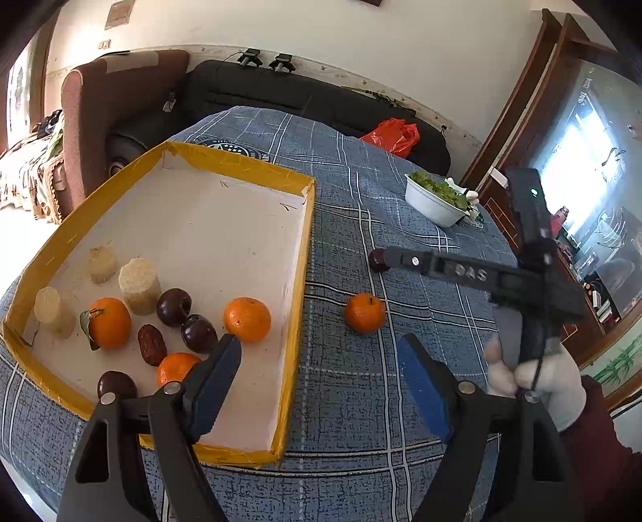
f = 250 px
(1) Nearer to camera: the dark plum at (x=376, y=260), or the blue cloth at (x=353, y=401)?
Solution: The blue cloth is in front.
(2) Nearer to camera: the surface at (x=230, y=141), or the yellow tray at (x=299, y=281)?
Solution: The yellow tray at (x=299, y=281) is in front.
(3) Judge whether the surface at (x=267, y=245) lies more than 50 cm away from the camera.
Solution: No
